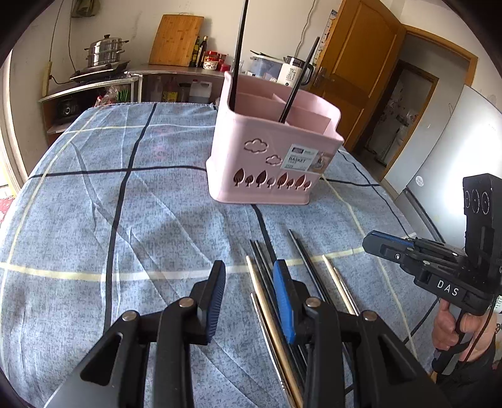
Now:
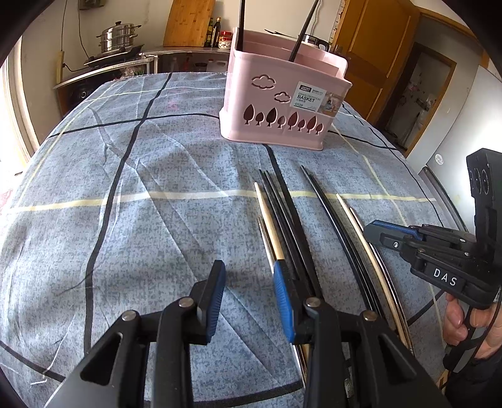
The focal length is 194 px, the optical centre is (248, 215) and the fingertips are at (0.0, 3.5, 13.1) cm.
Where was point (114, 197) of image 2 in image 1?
[113, 275]
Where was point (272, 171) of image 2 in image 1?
[262, 239]
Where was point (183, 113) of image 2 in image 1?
[170, 165]
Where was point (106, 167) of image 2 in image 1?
[98, 234]
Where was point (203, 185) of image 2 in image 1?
[198, 261]
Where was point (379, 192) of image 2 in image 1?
[361, 243]
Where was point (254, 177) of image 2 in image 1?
[245, 248]
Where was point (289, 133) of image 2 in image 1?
[277, 192]
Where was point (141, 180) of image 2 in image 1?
[137, 257]
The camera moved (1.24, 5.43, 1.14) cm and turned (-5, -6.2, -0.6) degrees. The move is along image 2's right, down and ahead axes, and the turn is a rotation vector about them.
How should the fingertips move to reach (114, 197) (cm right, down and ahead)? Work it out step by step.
Match in image 1: (113, 275)
Lens distortion: too large to triangulate
Depth by eye ≈ 14.0 cm
Right of the camera ≈ -11.7 cm
Down from the camera ≈ -1.6 cm
From the fingertips = (right, down, depth) − fingertips = (-11.7, -1.6, 14.0) − (0.0, 3.5, 13.1) = (-11.7, -5.1, 0.9) cm
Would the fingertips close on that exact spot? no
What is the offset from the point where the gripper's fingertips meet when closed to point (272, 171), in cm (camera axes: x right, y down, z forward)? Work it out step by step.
Match in image 1: (262, 239)
Lens distortion: small
With the camera's turn undone = (262, 239) rotated by (5, 6.2, 0.6) degrees = (283, 222)
Parallax in y = 222 − 171 = 51 px
Pixels from centre = 222 − 215 = 7 px
Depth = (focal length × move down − pixels from centre × move ahead) / parallax = (194 × 5.43 − 7 × 1.14) / 51 = (1053.42 − 7.98) / 51 = 1045.44 / 51 = 20.5 cm
Right of the camera ≈ 2.7 cm
Down from the camera ≈ -4.8 cm
From the fingertips = (right, down, depth) − fingertips = (2.7, -4.8, 20.5) − (0.0, 3.5, 13.1) = (2.7, -8.3, 7.4) cm
Would the fingertips close on that exact spot? no
